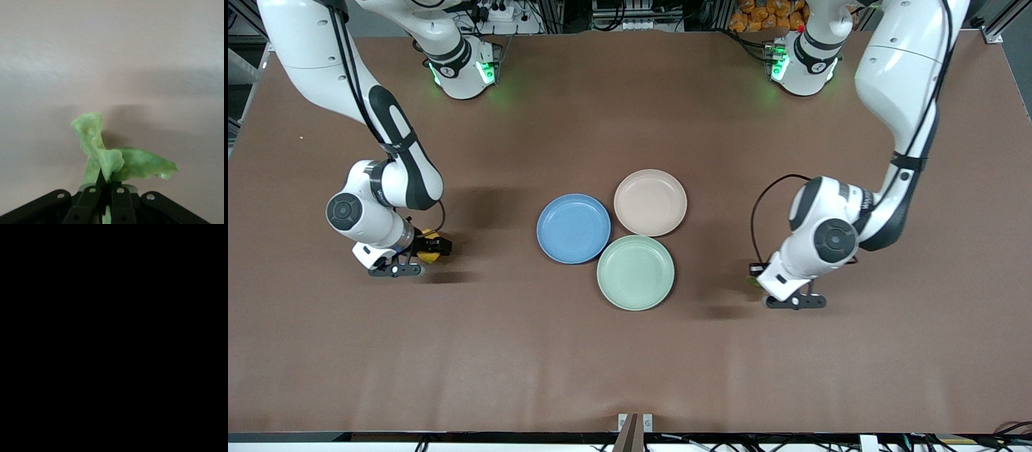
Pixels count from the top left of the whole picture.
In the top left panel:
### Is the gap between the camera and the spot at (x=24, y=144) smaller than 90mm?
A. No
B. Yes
A. No

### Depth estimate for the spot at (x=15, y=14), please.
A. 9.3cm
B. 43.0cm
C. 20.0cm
C. 20.0cm

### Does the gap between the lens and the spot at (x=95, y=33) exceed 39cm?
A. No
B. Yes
A. No

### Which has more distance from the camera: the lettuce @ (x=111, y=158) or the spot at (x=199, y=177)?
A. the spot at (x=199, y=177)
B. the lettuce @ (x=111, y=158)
A. the spot at (x=199, y=177)

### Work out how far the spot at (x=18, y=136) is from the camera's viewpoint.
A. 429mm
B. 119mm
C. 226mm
C. 226mm

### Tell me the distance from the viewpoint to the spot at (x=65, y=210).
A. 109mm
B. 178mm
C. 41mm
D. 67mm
A. 109mm

